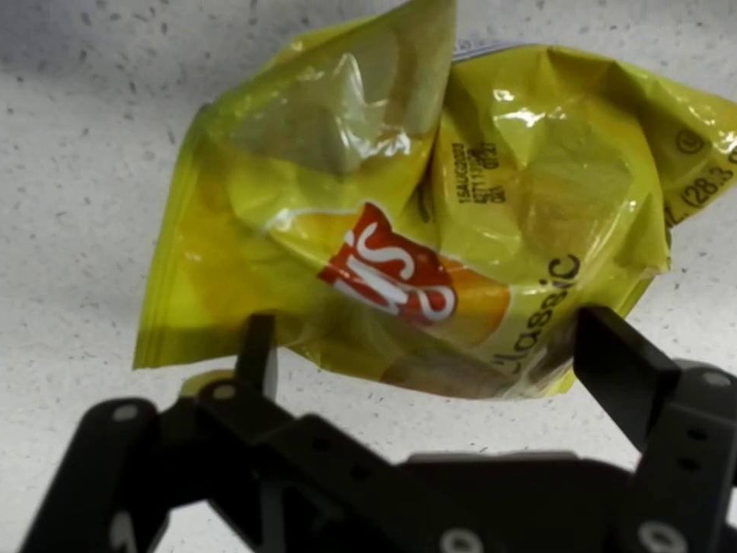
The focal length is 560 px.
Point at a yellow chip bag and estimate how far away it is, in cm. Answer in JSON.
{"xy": [427, 197], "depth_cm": 13.6}
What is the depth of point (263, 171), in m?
0.126
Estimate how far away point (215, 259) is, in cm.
13.7
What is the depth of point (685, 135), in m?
0.128
